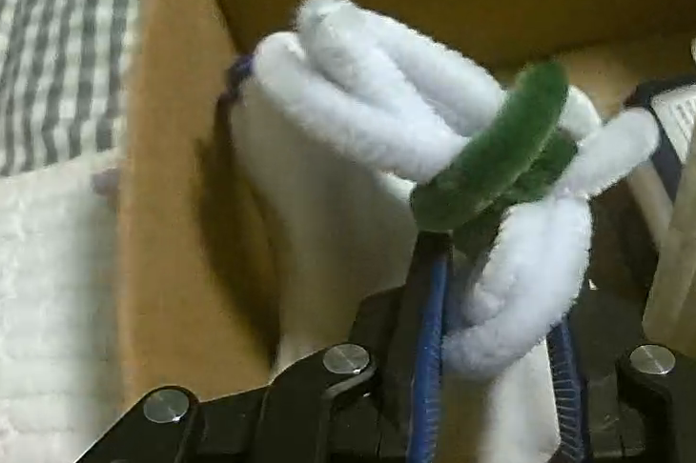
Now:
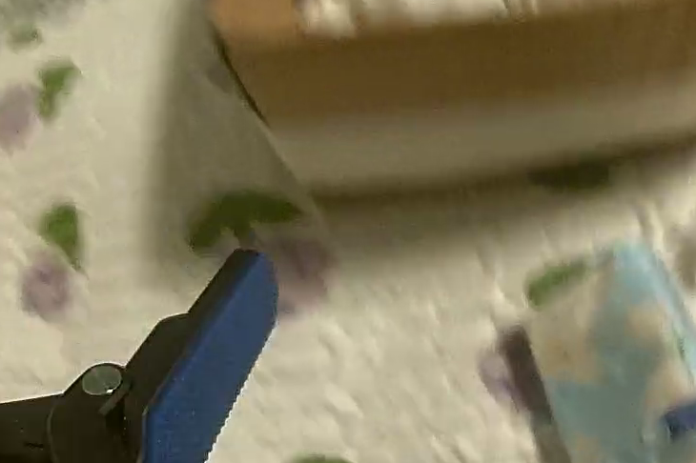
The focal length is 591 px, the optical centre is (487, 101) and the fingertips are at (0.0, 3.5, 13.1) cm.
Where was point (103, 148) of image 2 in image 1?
[20, 452]
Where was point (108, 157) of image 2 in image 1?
out of view
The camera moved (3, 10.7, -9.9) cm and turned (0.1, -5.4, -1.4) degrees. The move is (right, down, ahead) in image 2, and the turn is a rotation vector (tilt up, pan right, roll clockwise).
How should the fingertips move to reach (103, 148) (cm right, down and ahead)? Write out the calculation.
Same point in image 1: (20, 452)
Lens distortion: too large to triangulate
Depth by eye ≈ 25.4 cm
Right of the camera ≈ -19.6 cm
Down from the camera ≈ 2.4 cm
From the fingertips = (right, down, depth) − fingertips = (-19.6, 2.4, 25.4) − (0.0, 3.5, 13.1) = (-19.6, -1.1, 12.3) cm
Between the fingers? no
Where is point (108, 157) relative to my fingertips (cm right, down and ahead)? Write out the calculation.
Same point in image 1: out of view, so can't triangulate
Depth by eye ≈ 25.2 cm
Right of the camera ≈ -19.1 cm
Down from the camera ≈ 2.8 cm
From the fingertips = (right, down, depth) − fingertips = (-19.1, 2.8, 25.2) − (0.0, 3.5, 13.1) = (-19.1, -0.7, 12.1) cm
Between the fingers? no
